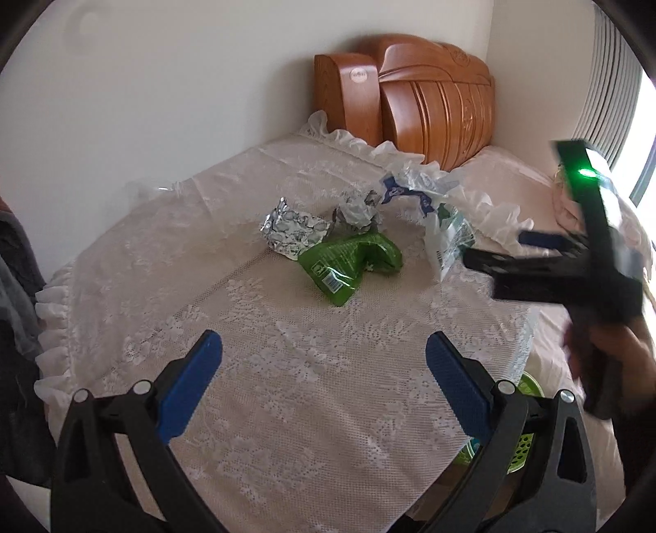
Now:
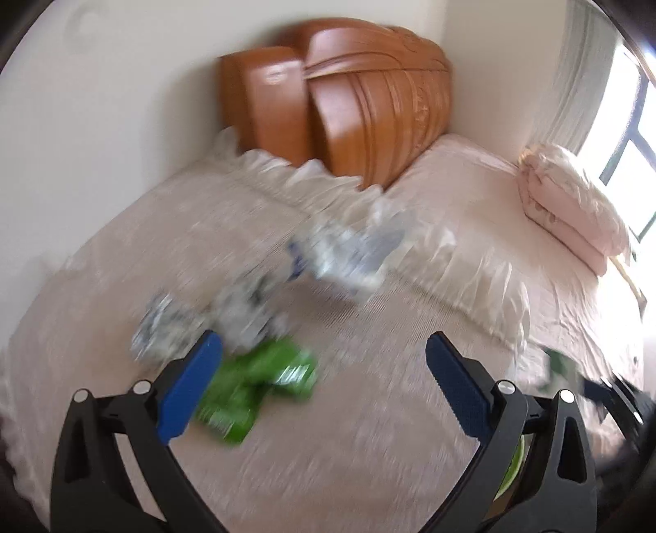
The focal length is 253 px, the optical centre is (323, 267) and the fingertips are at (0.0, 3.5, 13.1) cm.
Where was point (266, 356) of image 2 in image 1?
[371, 236]
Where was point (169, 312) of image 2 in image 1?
[288, 215]
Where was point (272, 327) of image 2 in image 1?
[375, 222]
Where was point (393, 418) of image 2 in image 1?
[456, 298]
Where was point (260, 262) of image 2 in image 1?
[360, 191]
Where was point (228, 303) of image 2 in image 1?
[349, 200]
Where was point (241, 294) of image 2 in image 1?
[357, 197]
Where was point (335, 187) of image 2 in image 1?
[406, 159]
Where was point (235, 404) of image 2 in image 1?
[348, 267]
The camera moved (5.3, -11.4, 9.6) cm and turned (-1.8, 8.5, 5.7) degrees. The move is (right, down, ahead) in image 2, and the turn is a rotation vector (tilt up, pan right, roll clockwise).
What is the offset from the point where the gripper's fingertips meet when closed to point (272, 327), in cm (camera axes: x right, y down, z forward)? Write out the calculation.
Match in image 1: (375, 222)
Lens distortion: small
Without the rotation = (375, 222) rotated by (1.8, -8.5, -5.7) degrees = (332, 212)
Parallax in y = 212 - 327 = -115 px
Pixels from centre = 212 - 267 = -55 px
Depth = (focal length × move down - pixels from centre × move ahead) / parallax = (253 × (-11.4) - (-55) × 9.6) / (-115) = (-2884.2 - (-528)) / (-115) = -2356.2 / (-115) = 20.5 cm
Right of the camera ≈ -4.2 cm
Down from the camera ≈ 5.1 cm
Offset = (right, down, depth) - fingertips = (-4.2, 5.1, 20.5) - (0.0, 3.5, 13.1) = (-4.2, 1.6, 7.4) cm
Would the fingertips close on that exact spot? no
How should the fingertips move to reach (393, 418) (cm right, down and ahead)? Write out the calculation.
Match in image 1: (456, 298)
Lens distortion: too large to triangulate
Estimated depth ≈ 17.8 cm
Right of the camera ≈ 5.9 cm
Down from the camera ≈ 12.7 cm
Offset = (right, down, depth) - fingertips = (5.9, 12.7, 17.8) - (0.0, 3.5, 13.1) = (5.9, 9.2, 4.7) cm
Would the fingertips close on that exact spot? no
